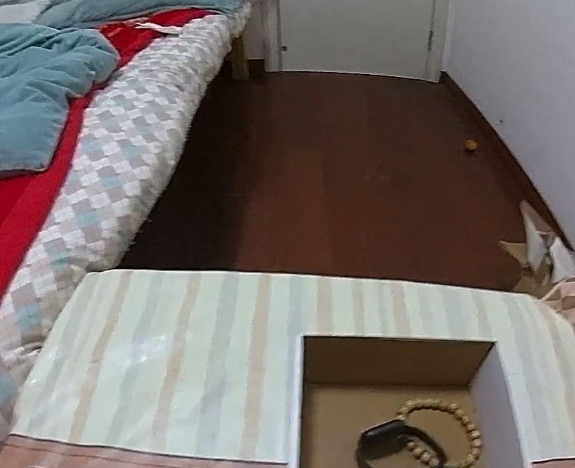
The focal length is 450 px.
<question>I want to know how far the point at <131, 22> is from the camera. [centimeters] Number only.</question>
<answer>141.8</answer>
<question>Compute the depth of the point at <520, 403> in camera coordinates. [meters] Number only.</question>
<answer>0.376</answer>
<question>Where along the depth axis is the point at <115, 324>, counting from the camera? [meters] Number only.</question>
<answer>0.442</answer>
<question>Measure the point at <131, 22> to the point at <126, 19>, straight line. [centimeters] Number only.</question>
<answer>15.1</answer>
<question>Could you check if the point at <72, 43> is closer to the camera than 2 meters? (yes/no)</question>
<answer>yes</answer>
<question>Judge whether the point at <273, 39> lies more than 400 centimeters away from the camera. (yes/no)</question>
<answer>no</answer>
